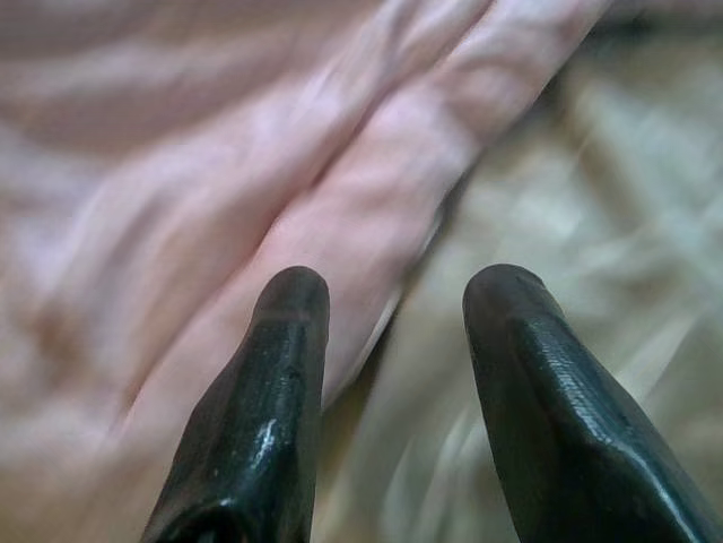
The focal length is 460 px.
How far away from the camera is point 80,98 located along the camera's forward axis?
0.397 feet

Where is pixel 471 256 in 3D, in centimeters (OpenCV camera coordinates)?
(3.3, -0.5, 13.7)

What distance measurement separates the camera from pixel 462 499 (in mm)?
117

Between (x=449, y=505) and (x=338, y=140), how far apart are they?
0.10 metres

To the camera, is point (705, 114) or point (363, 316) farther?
point (705, 114)

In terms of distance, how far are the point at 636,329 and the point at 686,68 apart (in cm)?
10.1

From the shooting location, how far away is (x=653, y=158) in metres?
0.14

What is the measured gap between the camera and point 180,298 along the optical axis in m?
0.11

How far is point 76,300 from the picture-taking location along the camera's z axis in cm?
10.5

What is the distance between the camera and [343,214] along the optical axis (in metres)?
0.12

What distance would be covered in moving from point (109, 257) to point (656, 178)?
0.16m

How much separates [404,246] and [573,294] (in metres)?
0.05

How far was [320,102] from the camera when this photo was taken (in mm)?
133

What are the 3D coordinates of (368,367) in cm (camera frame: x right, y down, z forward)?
(0.2, 2.5, 12.4)

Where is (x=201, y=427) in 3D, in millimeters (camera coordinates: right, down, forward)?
(-22, 21, 62)

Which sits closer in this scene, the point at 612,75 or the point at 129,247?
the point at 129,247

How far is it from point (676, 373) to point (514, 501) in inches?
2.75

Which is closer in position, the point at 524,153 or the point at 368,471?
the point at 368,471

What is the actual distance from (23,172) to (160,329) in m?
0.05

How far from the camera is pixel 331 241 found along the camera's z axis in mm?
117

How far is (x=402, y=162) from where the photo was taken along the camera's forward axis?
12.9 centimetres
